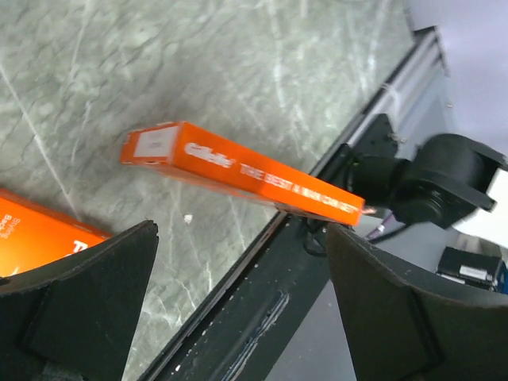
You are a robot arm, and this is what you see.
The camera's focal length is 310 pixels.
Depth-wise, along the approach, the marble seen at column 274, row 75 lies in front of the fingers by 210 mm.
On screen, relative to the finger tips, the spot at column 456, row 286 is lower.
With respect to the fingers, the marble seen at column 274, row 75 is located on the right.
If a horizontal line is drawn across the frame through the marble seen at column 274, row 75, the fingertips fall below it.
